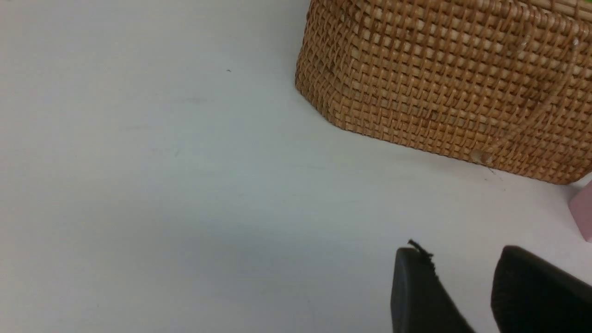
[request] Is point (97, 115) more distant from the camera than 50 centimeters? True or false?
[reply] False.
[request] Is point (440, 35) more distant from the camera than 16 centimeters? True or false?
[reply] True.
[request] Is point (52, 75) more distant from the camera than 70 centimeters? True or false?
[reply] False.
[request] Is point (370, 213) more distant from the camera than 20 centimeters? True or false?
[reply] True.
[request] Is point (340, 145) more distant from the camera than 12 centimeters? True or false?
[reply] True.
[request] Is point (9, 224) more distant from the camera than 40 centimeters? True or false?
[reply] False.
